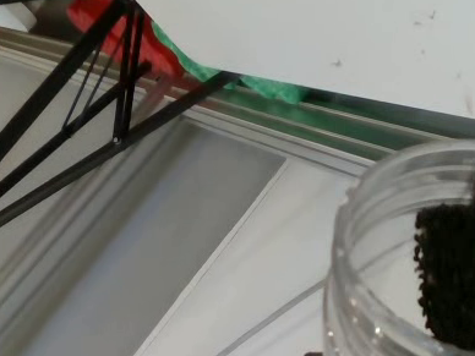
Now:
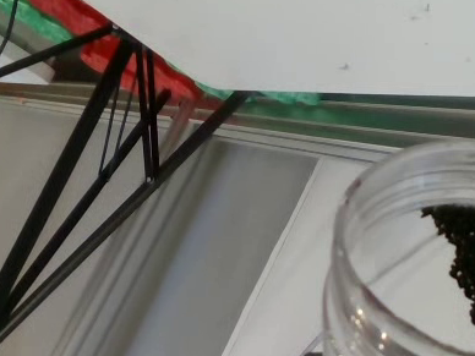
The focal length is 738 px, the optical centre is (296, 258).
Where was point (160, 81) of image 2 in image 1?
[144, 51]
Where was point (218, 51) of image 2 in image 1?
[214, 26]
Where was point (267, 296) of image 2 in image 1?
[209, 282]
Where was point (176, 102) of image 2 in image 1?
[155, 76]
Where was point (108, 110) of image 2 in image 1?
[82, 72]
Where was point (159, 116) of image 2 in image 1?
[136, 85]
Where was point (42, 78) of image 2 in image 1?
[21, 23]
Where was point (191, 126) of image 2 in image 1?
[166, 101]
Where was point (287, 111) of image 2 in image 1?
[264, 105]
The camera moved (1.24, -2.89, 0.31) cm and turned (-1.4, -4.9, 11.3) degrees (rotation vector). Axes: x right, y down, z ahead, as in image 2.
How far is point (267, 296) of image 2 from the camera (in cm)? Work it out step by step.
Match in image 1: (209, 282)
Lens distortion: small
Corrected for the turn = (209, 282) rotated by (1.4, 4.9, -11.3) degrees = (277, 274)
Disparity in y = 274 - 296 = -22 px
Pixels from centre = 274 - 258 = 16 px
Depth = (focal length * move down - pixels from centre * move ahead) / disparity = (738 * (-2.89) - 16 * 0.31) / (-22) = (-2132.82 - 4.96) / (-22) = -2137.78 / (-22) = 97.2 cm
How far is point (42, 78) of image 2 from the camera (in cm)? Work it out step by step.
Match in image 1: (21, 23)
Lens distortion: small
Corrected for the turn = (21, 23) rotated by (1.4, 4.9, -11.3) degrees = (48, 62)
Disparity in y = 62 - 78 = -16 px
Pixels from centre = 62 - 258 = -196 px
Depth = (focal length * move down - pixels from centre * move ahead) / disparity = (738 * (-2.89) - (-196) * 0.31) / (-16) = (-2132.82 - (-60.76)) / (-16) = -2072.06 / (-16) = 129.5 cm
